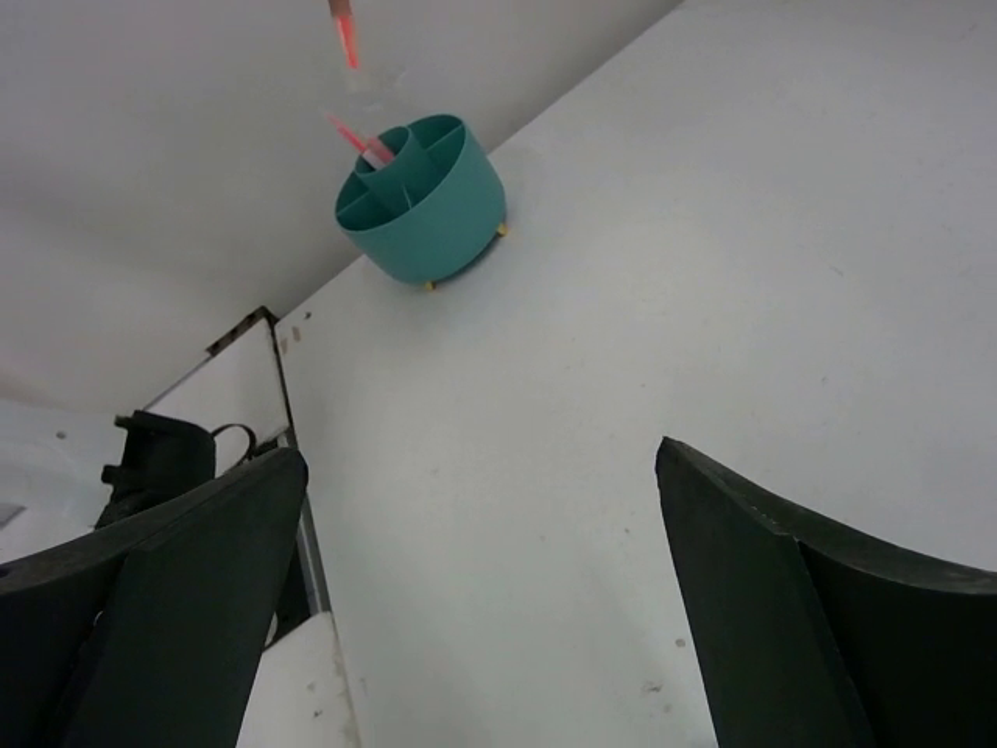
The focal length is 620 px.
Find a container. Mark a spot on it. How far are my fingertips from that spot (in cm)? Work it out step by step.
Where the fingertips would meet: at (480, 458), depth ≈ 14.9 cm
Container: at (421, 194), depth ≈ 55.3 cm
Ahead = object depth - fingertip depth = 55.3 - 14.9 = 40.4 cm
Right of the fingertips ≈ -6.7 cm
Down from the fingertips ≈ -18.5 cm
Straight-line distance = √(ahead² + right² + down²) = √(40.4² + (-6.7)² + (-18.5)²) = 44.9 cm
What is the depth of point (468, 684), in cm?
36.9
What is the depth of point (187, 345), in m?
0.732
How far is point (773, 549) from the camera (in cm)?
8.6
